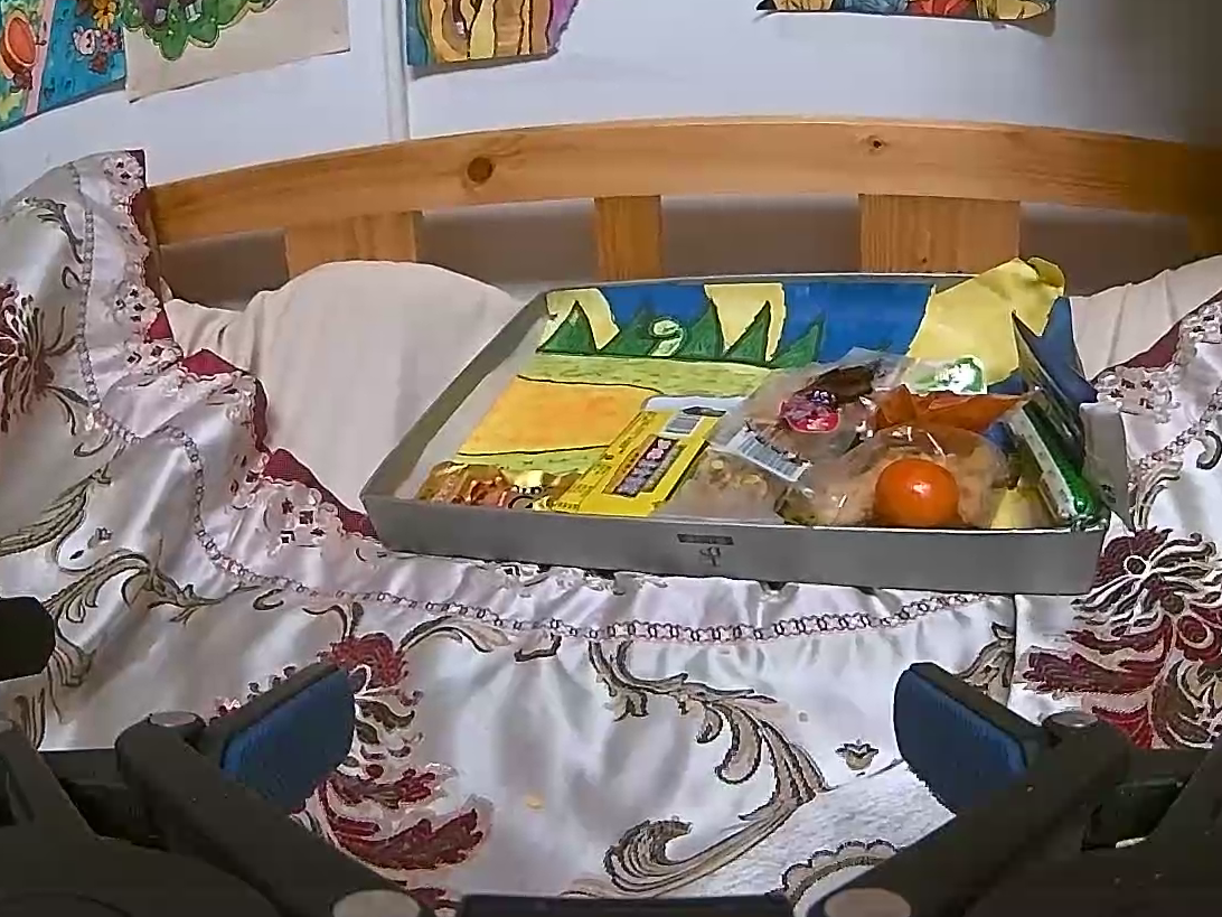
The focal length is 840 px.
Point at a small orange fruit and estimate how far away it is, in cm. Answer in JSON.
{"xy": [918, 489], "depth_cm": 31.0}
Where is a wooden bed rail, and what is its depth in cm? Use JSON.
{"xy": [727, 157], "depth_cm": 54.3}
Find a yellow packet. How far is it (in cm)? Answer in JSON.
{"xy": [644, 465], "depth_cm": 39.8}
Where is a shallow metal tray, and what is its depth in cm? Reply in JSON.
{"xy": [727, 554], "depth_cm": 34.8}
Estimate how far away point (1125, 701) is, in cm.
21.6
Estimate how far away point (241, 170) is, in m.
0.607
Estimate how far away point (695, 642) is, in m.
0.324
